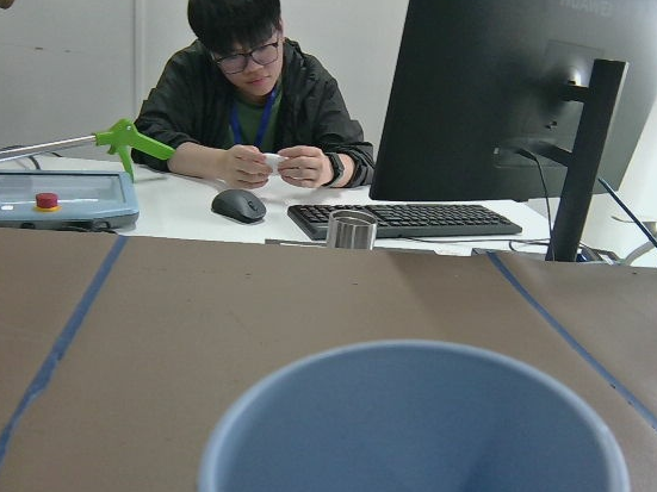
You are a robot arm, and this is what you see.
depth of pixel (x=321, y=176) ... 111.7 cm
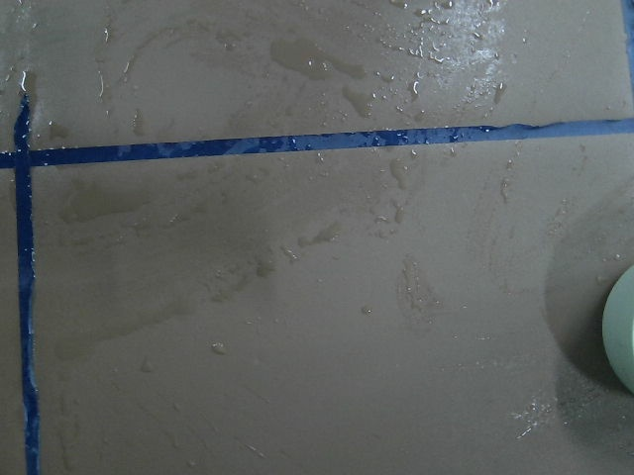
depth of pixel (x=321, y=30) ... 29.6 cm
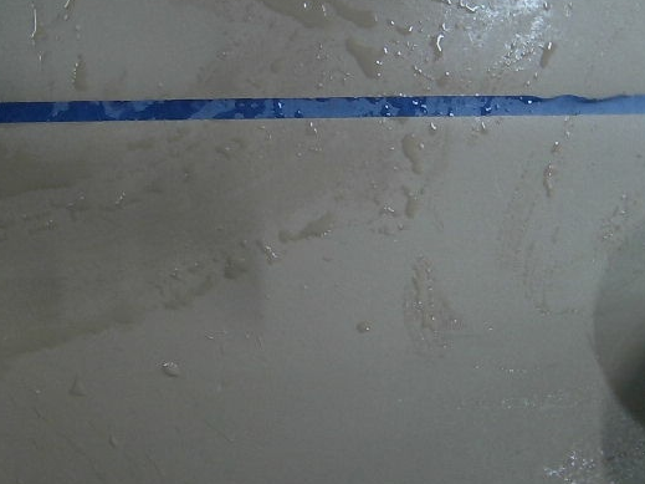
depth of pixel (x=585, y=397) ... 28.7 cm
